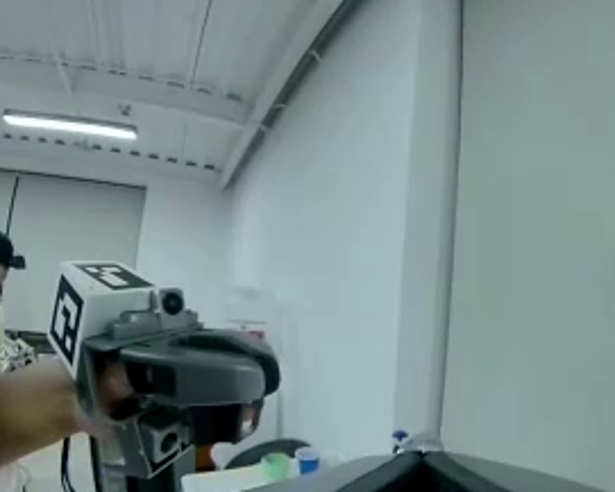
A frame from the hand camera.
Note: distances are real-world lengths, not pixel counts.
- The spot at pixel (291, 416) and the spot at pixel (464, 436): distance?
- In the real scene, the spot at pixel (291, 416) and the spot at pixel (464, 436) are separated by 0.95m, point to point.
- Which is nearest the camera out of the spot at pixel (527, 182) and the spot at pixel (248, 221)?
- Weighing the spot at pixel (527, 182) against the spot at pixel (248, 221) for camera distance, the nearer is the spot at pixel (527, 182).
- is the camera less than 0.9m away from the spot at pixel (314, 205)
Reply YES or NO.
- NO
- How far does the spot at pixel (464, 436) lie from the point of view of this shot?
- In camera coordinates, the spot at pixel (464, 436) has a depth of 0.73m.
